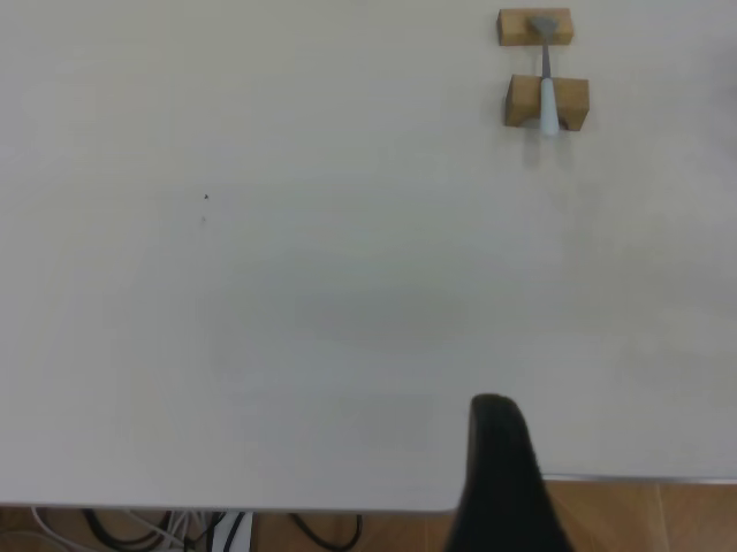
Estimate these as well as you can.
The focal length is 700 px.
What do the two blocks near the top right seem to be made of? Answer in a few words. Light brown wood
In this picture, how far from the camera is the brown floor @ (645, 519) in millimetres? About 1386 millimeters
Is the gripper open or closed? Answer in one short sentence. Only one dark, blurry finger-like part is in view, so I can't tell whether the gripper is open or closed.
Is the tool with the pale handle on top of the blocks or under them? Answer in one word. On
